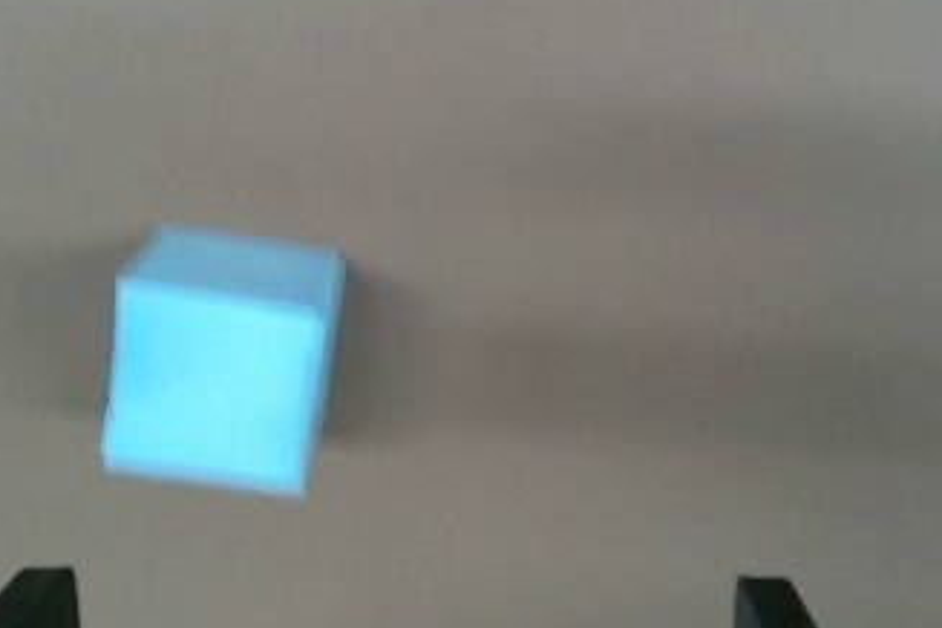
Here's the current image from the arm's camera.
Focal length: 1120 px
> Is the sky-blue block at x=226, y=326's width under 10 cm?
yes
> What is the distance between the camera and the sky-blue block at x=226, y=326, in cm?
I'd say 33.2 cm.
